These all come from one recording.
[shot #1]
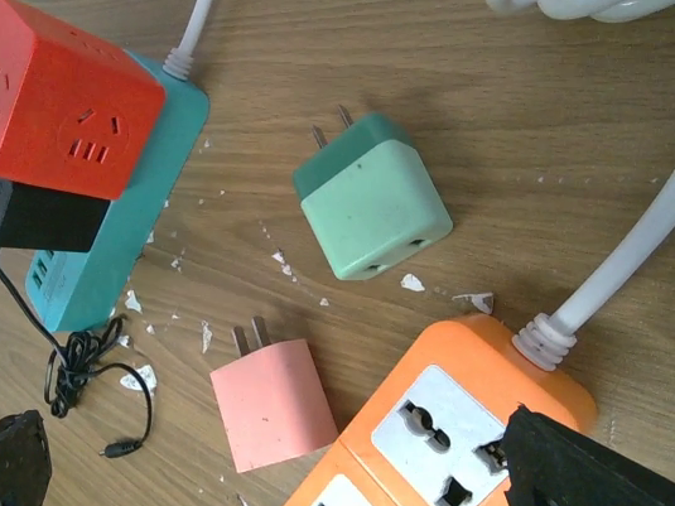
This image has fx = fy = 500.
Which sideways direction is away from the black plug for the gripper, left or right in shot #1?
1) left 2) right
2

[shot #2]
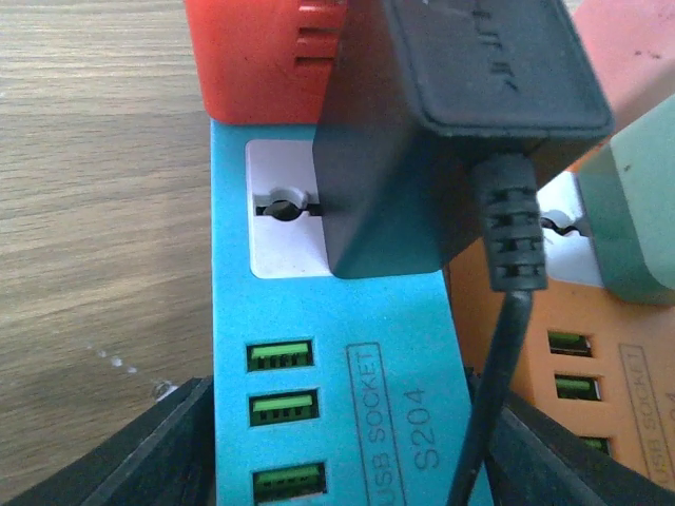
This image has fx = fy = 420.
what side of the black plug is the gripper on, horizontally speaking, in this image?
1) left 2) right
1

